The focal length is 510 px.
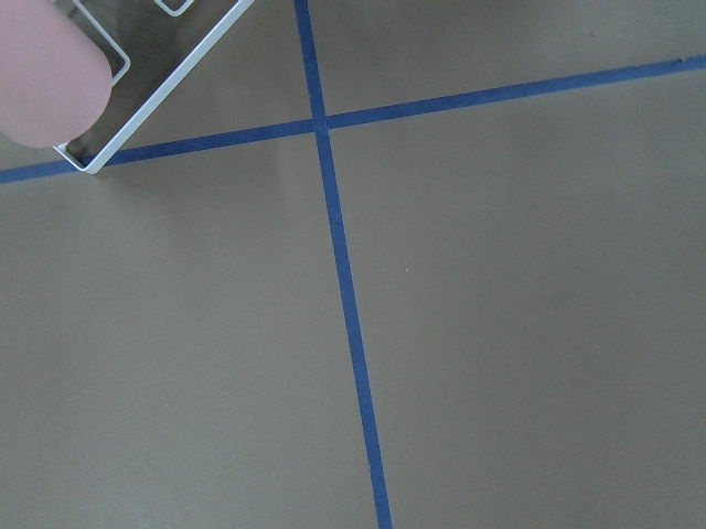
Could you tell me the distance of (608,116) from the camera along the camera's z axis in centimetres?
37.2

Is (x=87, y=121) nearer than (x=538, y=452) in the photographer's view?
Yes

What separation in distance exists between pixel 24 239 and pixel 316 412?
0.25 m

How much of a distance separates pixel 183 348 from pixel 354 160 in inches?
7.31

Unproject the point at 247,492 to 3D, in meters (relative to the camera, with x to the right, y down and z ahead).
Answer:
(-0.078, 0.165, 0.376)

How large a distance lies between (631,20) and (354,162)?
0.742 ft

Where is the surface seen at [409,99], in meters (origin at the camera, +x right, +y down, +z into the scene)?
(0.041, -0.122, 0.372)

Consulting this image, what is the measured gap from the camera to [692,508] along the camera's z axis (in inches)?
14.81

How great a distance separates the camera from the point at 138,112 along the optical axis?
36.2 centimetres

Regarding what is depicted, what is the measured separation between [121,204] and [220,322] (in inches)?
4.40

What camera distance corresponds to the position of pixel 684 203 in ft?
1.22

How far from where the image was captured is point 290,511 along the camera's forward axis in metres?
0.38

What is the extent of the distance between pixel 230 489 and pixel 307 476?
5.8 centimetres

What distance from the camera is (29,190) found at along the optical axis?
0.37 m

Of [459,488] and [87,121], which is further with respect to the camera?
[459,488]

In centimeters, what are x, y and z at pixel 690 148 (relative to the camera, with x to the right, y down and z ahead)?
(24.5, -8.7, 37.2)

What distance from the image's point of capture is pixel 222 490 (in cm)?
37.6

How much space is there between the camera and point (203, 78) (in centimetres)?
37.2

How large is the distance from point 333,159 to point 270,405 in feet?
0.61

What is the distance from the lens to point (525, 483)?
0.38 meters
